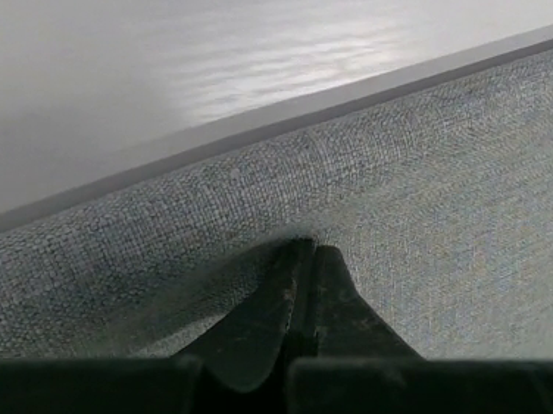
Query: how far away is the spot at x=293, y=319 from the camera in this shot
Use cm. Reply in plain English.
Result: The distance between the lens and the spot at x=293, y=319 is 9.3 cm.
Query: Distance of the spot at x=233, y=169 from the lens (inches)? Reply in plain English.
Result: The spot at x=233, y=169 appears at a camera distance of 5.0 in.
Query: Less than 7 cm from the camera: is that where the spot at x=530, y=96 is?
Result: No.
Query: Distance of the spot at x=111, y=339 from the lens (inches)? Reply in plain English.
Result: The range from the camera to the spot at x=111, y=339 is 5.3 in.
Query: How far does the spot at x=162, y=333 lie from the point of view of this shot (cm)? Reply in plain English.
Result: The distance between the lens and the spot at x=162, y=333 is 14.2 cm.
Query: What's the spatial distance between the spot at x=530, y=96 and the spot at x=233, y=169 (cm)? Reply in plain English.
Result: The distance separating the spot at x=530, y=96 and the spot at x=233, y=169 is roughly 8.9 cm.
